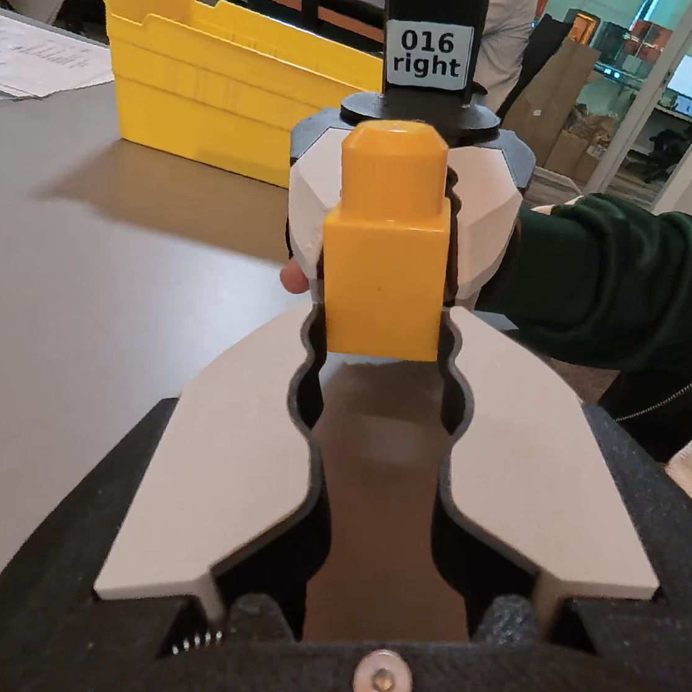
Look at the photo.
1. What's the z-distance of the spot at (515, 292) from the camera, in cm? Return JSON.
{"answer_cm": 32.1}
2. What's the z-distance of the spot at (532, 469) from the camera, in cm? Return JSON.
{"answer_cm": 7.6}
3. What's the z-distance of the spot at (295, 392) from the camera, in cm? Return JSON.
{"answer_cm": 9.6}
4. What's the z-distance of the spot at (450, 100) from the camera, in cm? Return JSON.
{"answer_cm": 23.8}
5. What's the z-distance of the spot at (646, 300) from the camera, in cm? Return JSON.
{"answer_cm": 31.4}
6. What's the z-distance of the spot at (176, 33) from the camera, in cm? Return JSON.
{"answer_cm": 37.9}
